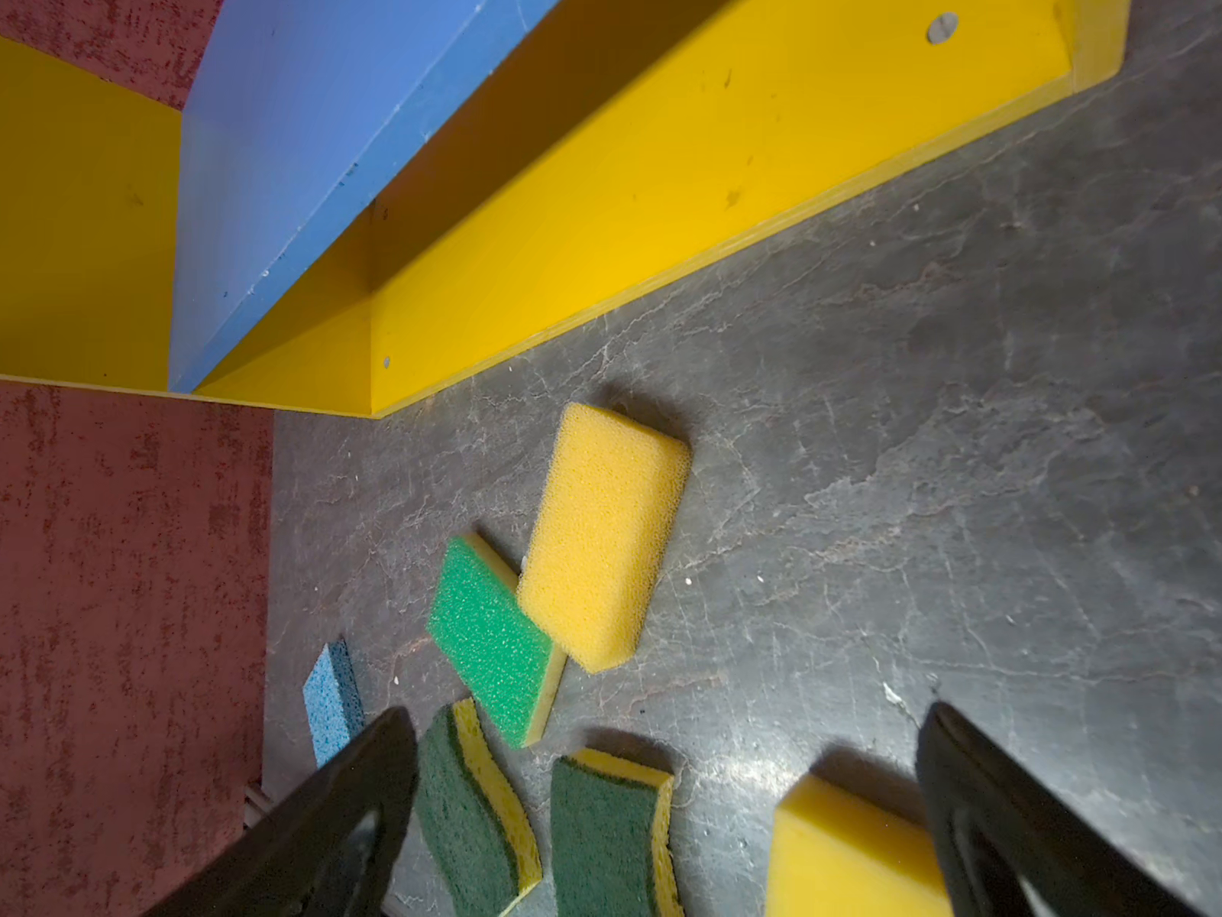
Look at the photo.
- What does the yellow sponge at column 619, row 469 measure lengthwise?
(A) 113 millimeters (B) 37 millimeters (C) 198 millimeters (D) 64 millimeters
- (A)
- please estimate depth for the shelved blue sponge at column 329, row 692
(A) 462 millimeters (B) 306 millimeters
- (A)
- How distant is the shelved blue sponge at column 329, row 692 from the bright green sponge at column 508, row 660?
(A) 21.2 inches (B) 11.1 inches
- (B)
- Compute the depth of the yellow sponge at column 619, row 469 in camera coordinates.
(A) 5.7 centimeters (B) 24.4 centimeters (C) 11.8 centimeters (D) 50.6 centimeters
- (B)
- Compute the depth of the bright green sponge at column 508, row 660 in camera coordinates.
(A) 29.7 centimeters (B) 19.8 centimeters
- (A)
